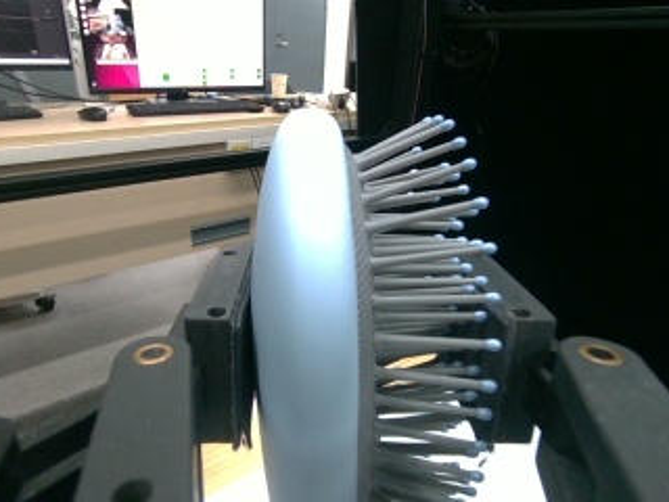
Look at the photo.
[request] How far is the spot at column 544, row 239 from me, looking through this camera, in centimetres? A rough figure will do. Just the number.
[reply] 133
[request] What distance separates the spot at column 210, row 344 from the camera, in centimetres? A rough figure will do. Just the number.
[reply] 8
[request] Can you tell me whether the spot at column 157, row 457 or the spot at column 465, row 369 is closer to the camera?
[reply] spot at column 157, row 457
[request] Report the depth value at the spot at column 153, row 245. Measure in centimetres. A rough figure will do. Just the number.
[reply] 136
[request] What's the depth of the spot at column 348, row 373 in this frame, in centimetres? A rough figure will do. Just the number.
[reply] 7
